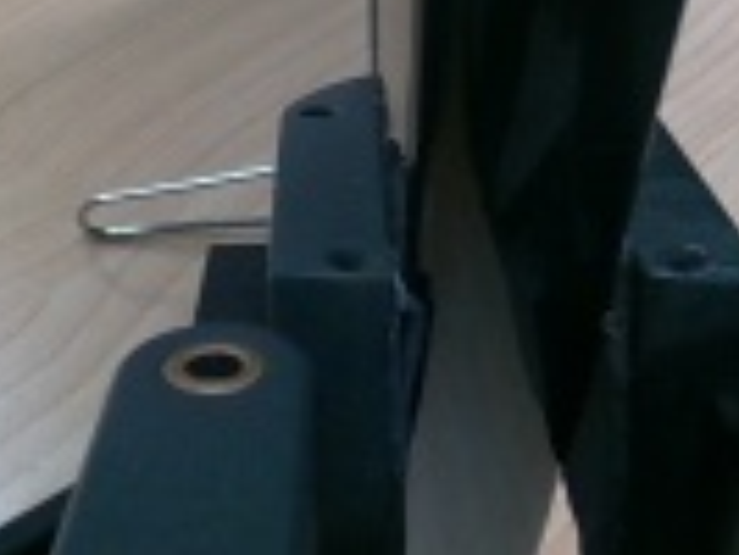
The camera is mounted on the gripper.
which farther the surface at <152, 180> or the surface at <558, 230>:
The surface at <152, 180>
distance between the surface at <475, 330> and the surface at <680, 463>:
17 mm
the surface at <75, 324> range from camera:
276 mm
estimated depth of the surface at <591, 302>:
81 mm
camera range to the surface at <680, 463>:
85 mm
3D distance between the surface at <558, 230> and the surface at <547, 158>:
6 mm
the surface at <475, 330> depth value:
85 mm
